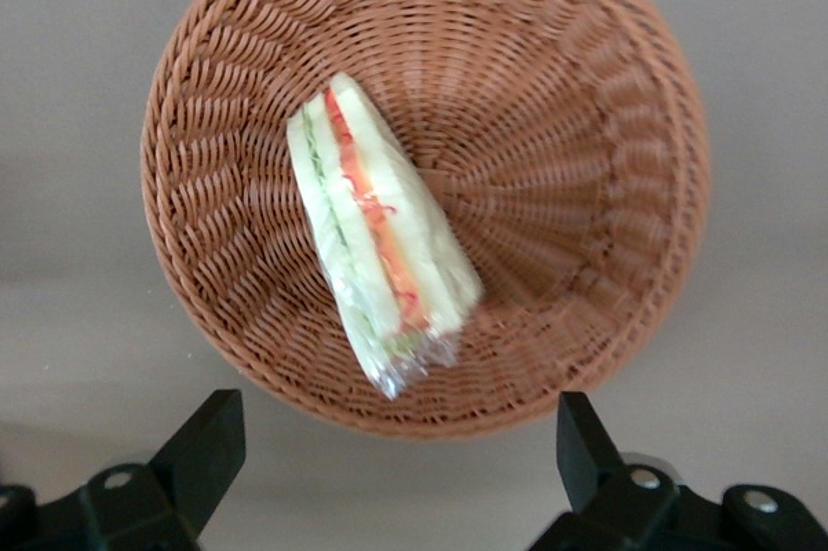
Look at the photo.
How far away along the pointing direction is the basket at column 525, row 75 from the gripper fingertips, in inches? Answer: 6.0 inches
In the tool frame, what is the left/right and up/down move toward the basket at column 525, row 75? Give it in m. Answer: right 0.058 meters, then up 0.113 meters
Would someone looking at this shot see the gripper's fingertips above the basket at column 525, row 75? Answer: no
